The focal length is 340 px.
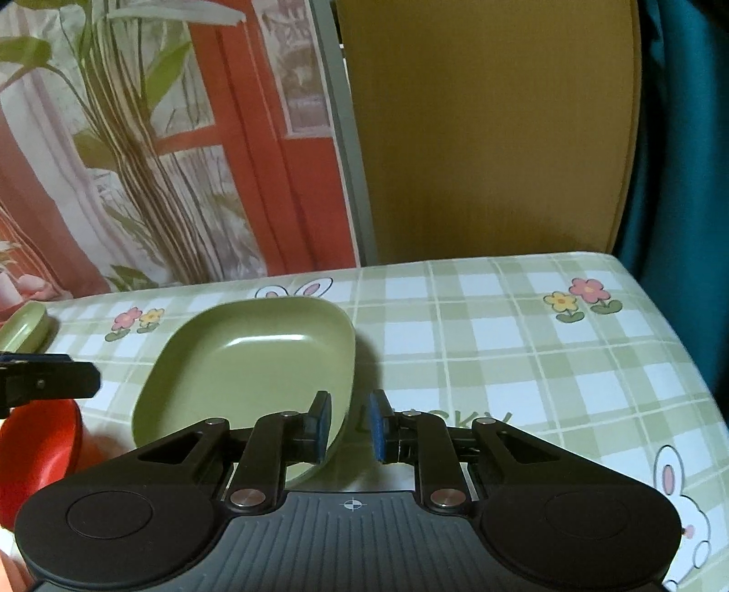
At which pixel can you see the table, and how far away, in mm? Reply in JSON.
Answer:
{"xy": [547, 364], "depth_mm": 206}

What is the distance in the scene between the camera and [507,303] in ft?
0.848

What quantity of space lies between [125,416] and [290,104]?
11.80 inches

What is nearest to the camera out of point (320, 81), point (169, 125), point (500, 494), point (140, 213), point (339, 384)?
point (500, 494)

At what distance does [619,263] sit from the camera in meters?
0.281

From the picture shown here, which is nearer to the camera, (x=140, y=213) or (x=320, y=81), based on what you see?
(x=320, y=81)

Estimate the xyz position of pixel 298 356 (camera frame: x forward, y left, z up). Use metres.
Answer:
(0.241, 0.038, -0.028)

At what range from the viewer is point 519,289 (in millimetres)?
271

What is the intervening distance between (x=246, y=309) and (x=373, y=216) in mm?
170

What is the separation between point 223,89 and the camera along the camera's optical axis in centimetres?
24.4

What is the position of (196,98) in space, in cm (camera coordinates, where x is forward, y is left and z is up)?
(24.7, 14.5, 20.6)

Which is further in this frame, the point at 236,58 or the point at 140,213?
the point at 140,213

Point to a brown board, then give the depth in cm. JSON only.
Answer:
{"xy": [492, 137], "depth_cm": 27.4}

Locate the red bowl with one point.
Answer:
[37,456]

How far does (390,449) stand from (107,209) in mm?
432

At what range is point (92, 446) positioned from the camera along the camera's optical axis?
167 millimetres

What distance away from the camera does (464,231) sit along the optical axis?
1.150 feet

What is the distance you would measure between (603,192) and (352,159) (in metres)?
0.277

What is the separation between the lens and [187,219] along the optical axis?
1.151 ft

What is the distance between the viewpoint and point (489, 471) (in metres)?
0.067
